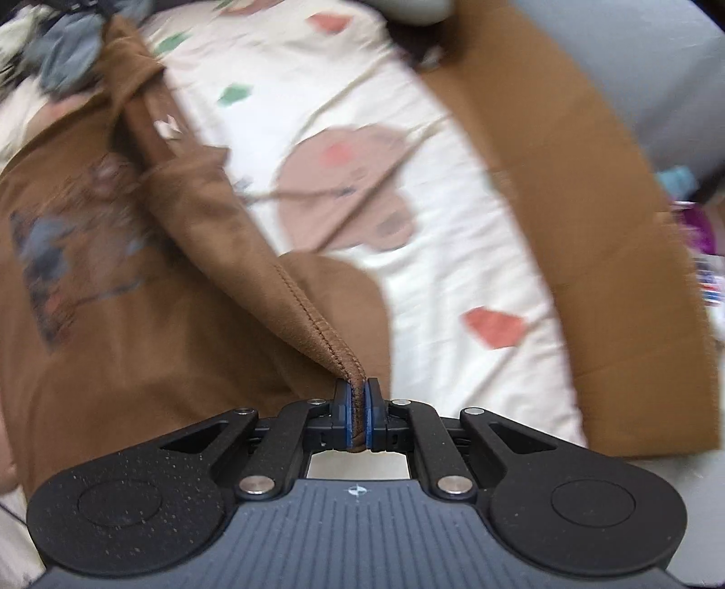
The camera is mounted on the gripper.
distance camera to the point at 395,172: 0.402 metres.
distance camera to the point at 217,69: 0.389 metres.
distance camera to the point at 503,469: 0.064 metres.
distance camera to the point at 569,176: 0.353 metres.
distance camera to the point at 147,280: 0.281 metres.
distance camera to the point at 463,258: 0.382 metres.
